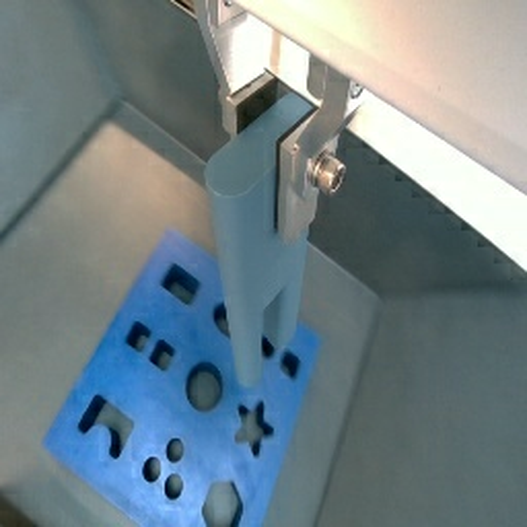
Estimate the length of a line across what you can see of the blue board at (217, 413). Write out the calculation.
Physical span ≈ 23.0 cm
Edges: (99, 343), (285, 453)
Span in the image = √((285 - 99)² + (453 - 343)²) = 216 px
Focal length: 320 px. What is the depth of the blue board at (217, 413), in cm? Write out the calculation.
Distance = focal length × physical span / span in the image = 320 × 23.0 / 216 = 34.1 cm
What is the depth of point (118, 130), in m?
0.514
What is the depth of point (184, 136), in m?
0.517
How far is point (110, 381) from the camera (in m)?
0.351
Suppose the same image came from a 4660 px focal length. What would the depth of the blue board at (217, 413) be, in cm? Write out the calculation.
Distance = focal length × physical span / span in the image = 4660 × 23.0 / 216 = 496.2 cm
